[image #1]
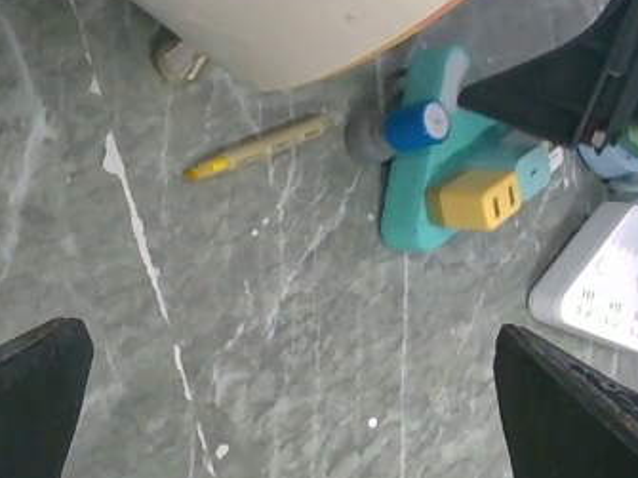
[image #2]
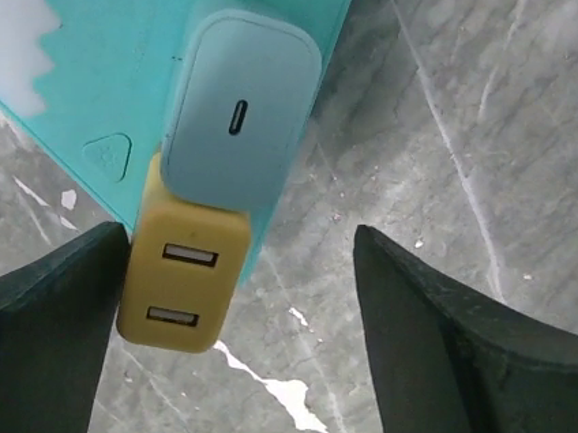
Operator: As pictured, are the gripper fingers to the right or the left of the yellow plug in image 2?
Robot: Right
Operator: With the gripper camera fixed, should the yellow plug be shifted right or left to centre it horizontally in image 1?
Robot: Left
